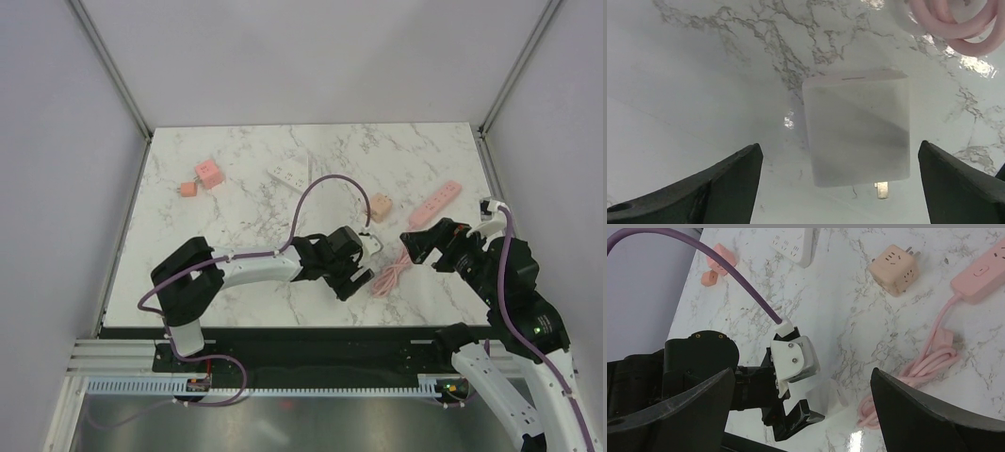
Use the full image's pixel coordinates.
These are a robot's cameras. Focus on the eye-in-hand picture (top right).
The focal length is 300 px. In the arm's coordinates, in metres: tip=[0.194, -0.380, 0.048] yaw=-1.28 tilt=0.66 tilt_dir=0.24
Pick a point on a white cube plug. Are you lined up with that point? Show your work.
White cube plug: at (858, 126)
Going straight down, the gripper lands at: (839, 148)
Offset right in the image: about 0.010 m
Offset up in the image: about 0.012 m
Image right, in the arm's axes = (cos(yaw), sin(yaw)) = (cos(-1.28), sin(-1.28)) = (0.287, -0.958)
Image up, in the arm's axes = (-sin(yaw), cos(yaw)) = (0.958, 0.287)
Move = offset right * image right + offset up * image up = 0.010 * (0.287, -0.958) + 0.012 * (0.958, 0.287) = (0.014, -0.006) m
New position = tip + move = (0.194, -0.380) + (0.014, -0.006) = (0.208, -0.386) m
Length of the move = sqrt(0.014^2 + (-0.006)^2) = 0.015 m
Lined up (within 0.02 m)? 0.015 < 0.02, so yes
